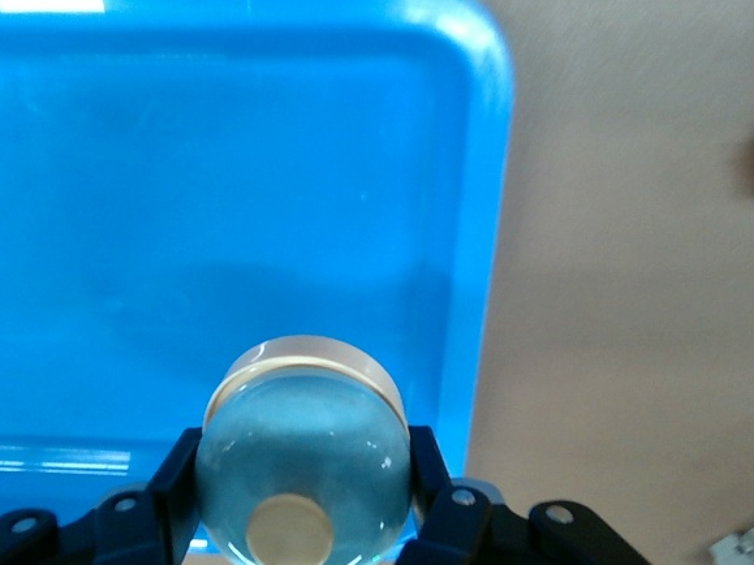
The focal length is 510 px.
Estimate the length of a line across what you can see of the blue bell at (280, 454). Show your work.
True size ≈ 5.4 cm
Edges: (197, 454), (409, 454)
Size in pixels = 409 - 197 = 212 px
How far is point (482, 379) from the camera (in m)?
0.250
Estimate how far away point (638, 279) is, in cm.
22.6
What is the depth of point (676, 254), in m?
0.221
